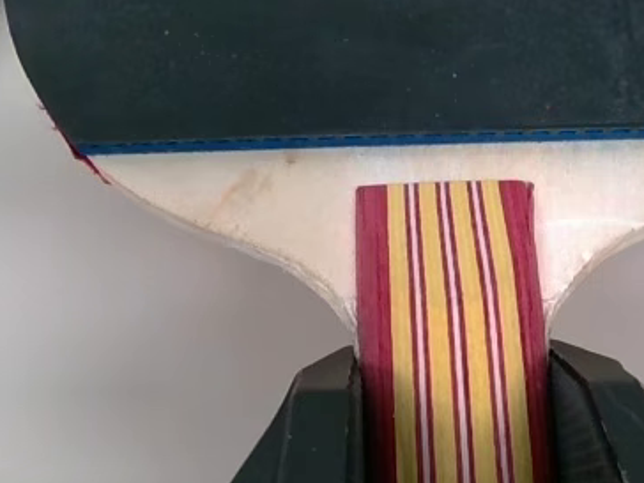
Input: how far away is the paddle at (436, 92) from the camera in this shot
Output: 10.6 centimetres.
Input: Depth estimate for point (220, 18), please.
Output: 11.1 centimetres.
Input: Is the gap between the camera and point (43, 18) smaller than 20 centimetres?
Output: Yes.
Input: is point (160, 84) closer than 8 centimetres to the camera
Output: No.
Input: Distance between point (492, 252) and the paddle at (436, 92) please
Output: 2.8 centimetres.
Input: What's the camera depth reading for point (492, 252)?
Output: 9.3 centimetres.
Input: Give the depth of point (340, 27) relative to the camera.
Output: 10.9 centimetres.
Input: Give me the range from the camera to point (73, 61).
Output: 10.9 centimetres.
